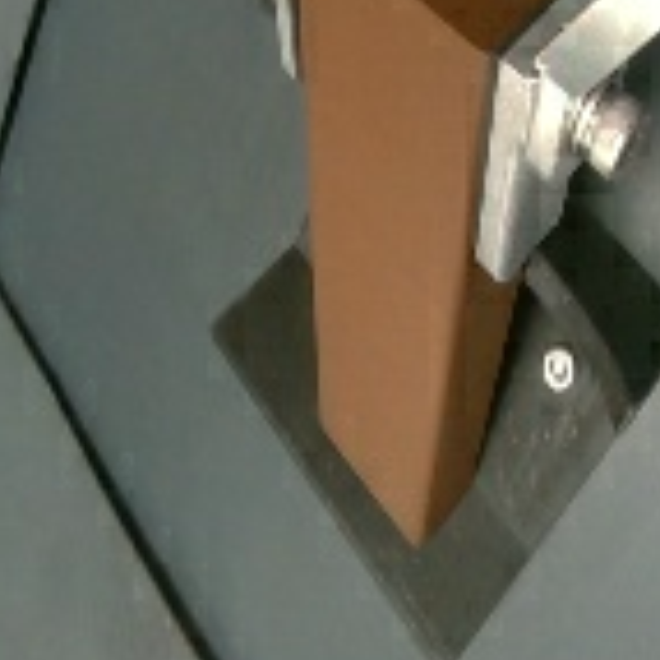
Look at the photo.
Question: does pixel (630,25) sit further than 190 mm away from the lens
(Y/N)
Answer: N

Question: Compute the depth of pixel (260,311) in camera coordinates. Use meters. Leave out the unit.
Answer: 0.265

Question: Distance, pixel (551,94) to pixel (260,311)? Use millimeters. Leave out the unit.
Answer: 177

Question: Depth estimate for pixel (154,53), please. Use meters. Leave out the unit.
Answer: 0.315

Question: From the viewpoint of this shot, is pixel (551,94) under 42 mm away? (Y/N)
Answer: N

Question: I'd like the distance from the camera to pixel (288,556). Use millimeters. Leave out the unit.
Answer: 307

